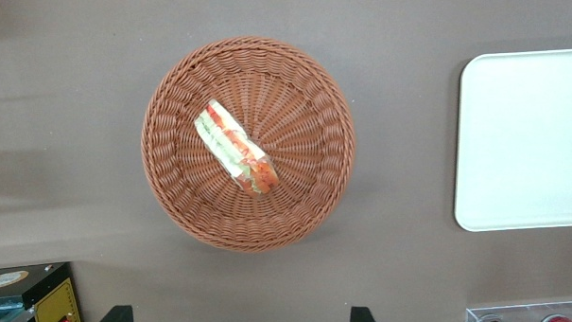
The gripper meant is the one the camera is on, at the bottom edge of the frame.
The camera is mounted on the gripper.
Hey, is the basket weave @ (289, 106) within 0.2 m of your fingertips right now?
No

